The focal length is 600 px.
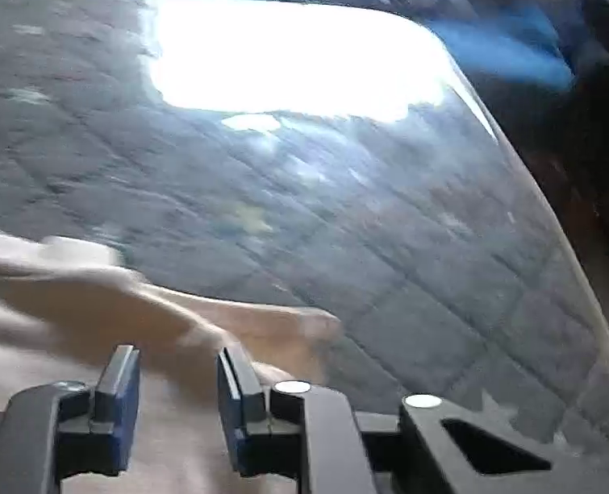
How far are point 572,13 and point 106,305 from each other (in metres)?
1.62

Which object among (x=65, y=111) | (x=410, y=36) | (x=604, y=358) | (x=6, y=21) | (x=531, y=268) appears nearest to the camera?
(x=604, y=358)

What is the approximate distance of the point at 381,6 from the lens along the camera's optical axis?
156.2 centimetres

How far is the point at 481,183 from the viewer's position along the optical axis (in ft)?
1.27

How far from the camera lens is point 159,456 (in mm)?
172

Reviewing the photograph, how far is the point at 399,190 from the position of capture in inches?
14.32

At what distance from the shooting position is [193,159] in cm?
35.1

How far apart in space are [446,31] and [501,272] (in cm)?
140.3

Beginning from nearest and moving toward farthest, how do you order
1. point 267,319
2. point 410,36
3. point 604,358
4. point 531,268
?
1. point 267,319
2. point 604,358
3. point 531,268
4. point 410,36

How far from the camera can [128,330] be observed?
197mm

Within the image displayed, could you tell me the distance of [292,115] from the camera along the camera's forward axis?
1.339 feet

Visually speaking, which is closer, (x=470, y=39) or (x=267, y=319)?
(x=267, y=319)

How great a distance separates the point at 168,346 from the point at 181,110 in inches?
9.31

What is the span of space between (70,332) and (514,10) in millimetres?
1954

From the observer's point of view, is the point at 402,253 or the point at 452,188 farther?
the point at 452,188

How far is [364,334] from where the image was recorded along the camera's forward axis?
0.902 ft

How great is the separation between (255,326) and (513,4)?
6.457ft

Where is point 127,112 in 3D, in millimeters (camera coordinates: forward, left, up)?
(379, 116, 90)

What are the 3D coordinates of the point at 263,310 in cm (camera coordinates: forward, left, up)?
(24.5, 1.7, -2.6)

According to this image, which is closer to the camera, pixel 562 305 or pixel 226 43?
pixel 562 305

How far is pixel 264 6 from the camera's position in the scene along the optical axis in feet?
1.84

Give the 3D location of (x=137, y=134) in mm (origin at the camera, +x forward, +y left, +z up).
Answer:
(361, 104, 71)

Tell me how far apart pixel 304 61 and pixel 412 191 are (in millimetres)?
175
